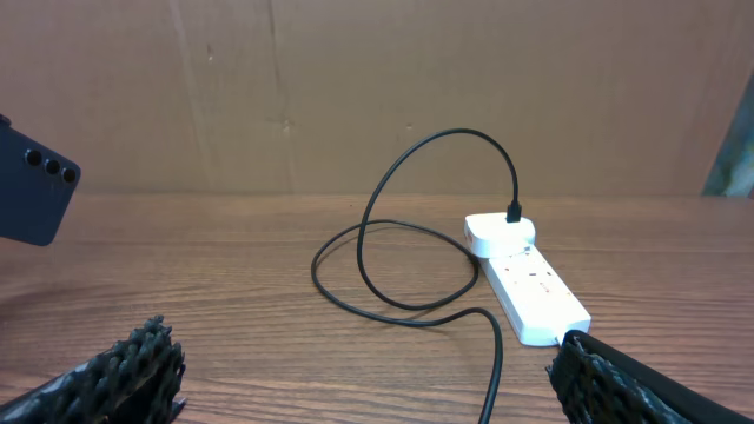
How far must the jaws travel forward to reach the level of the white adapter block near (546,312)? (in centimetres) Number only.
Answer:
19.2
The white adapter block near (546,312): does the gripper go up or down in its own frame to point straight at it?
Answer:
down
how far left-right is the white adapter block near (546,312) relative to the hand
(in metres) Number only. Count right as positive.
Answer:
0.148
